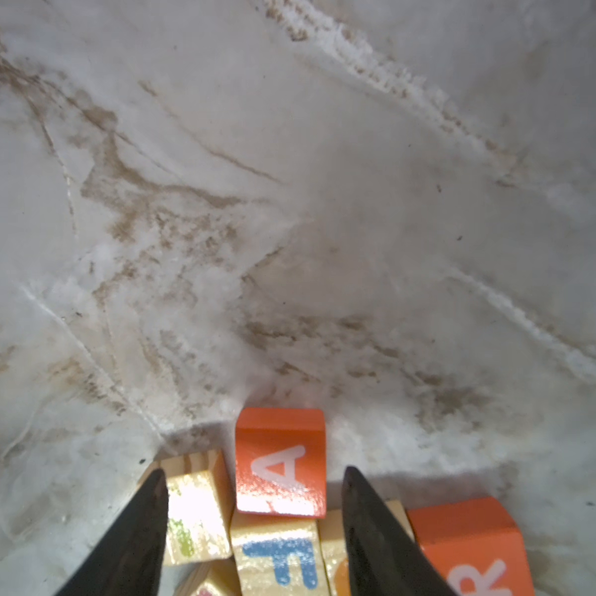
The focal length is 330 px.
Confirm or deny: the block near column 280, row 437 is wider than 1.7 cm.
yes
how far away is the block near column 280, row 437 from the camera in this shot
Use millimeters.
108
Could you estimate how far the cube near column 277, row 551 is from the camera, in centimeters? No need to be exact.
11
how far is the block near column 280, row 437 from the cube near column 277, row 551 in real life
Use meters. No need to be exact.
0.04
